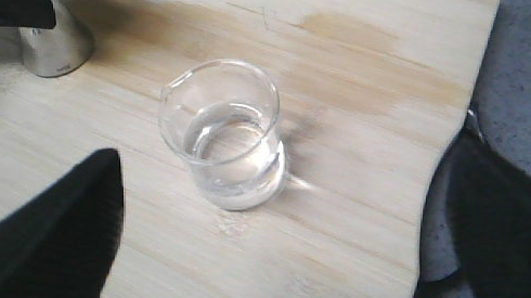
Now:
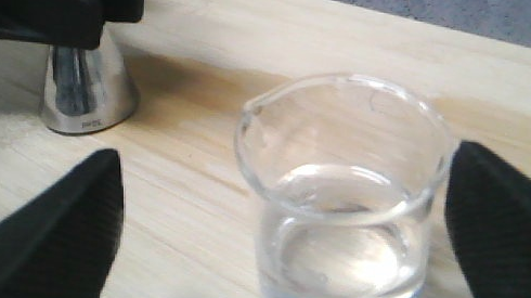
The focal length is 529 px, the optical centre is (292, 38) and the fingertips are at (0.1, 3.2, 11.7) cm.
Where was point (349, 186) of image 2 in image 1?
[230, 111]
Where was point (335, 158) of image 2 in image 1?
[219, 100]
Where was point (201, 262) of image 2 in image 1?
[156, 158]
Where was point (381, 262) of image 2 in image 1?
[259, 152]
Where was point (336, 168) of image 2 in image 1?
[220, 105]
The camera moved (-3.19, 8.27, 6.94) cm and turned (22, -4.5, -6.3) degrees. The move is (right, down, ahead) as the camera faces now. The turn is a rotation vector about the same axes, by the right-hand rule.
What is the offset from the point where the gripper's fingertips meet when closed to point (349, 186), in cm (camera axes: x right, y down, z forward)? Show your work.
Match in image 1: (230, 111)
Lens distortion: small
With the camera's turn undone = (230, 111) rotated by (-22, 4.5, 6.3) degrees = (246, 333)
Shift in y = 333 - 186 = 147 px
Pixels from centre = 333 - 38 = 295 px
Depth = (focal length * move down - pixels from centre * move ahead) / shift = (529 * 8.27 - 295 * 6.94) / 147 = (4374.83 - 2047.3) / 147 = 2327.53 / 147 = 15.8 cm
Right of the camera = (x - centre x) * depth / focal length = (349 - 292) * 15.8 / 529 = 1.7 cm
Down from the camera = (y - centre y) * depth / focal length = (186 - 38) * 15.8 / 529 = 4.4 cm
From the fingertips = (right, down, depth) - fingertips = (1.7, 4.4, 15.8) - (0.1, 3.2, 11.7) = (1.6, 1.2, 4.1) cm
Between the fingers? no
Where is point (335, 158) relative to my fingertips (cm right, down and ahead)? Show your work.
Match in image 1: (219, 100)
Lens distortion: small
With the camera's turn undone = (219, 100) rotated by (-22, 4.5, 6.3) degrees = (236, 318)
Shift in y = 318 - 158 = 160 px
Pixels from centre = 318 - 38 = 280 px
Depth = (focal length * move down - pixels from centre * move ahead) / shift = (529 * 8.27 - 280 * 6.94) / 160 = (4374.83 - 1943.2) / 160 = 2431.63 / 160 = 15.2 cm
Right of the camera = (x - centre x) * depth / focal length = (335 - 292) * 15.2 / 529 = 1.2 cm
Down from the camera = (y - centre y) * depth / focal length = (158 - 38) * 15.2 / 529 = 3.4 cm
From the fingertips = (right, down, depth) - fingertips = (1.2, 3.4, 15.2) - (0.1, 3.2, 11.7) = (1.1, 0.2, 3.5) cm
Between the fingers? no
